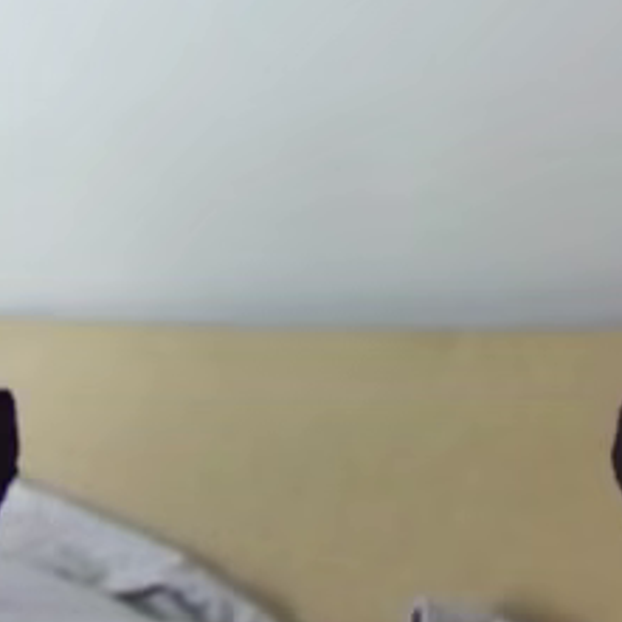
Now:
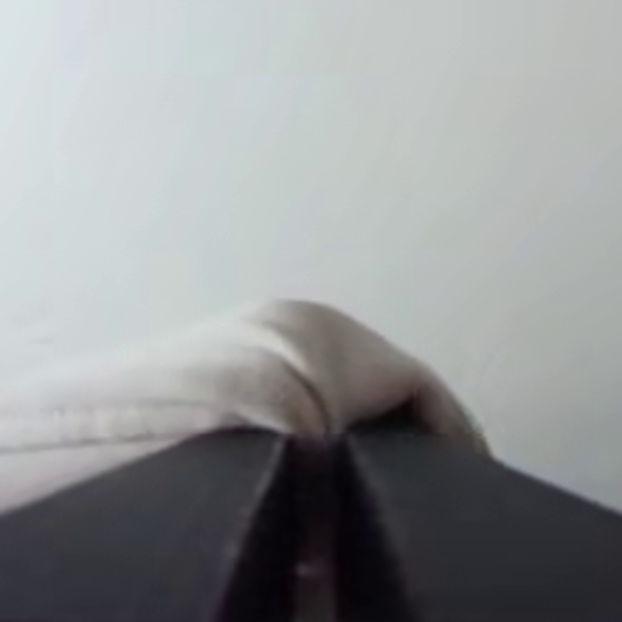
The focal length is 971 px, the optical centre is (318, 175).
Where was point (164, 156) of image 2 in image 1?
out of view
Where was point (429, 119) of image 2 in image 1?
out of view
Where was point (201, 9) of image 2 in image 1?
out of view
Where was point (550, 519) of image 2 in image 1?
on the gripper
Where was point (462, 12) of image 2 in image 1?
out of view
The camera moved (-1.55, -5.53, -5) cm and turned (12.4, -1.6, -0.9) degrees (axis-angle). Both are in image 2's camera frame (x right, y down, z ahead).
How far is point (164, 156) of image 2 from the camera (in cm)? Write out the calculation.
Match in image 1: out of view, so can't triangulate
Depth ≈ 72.0 cm
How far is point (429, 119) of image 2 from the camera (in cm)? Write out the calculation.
Match in image 1: out of view, so can't triangulate
Depth ≈ 62.0 cm
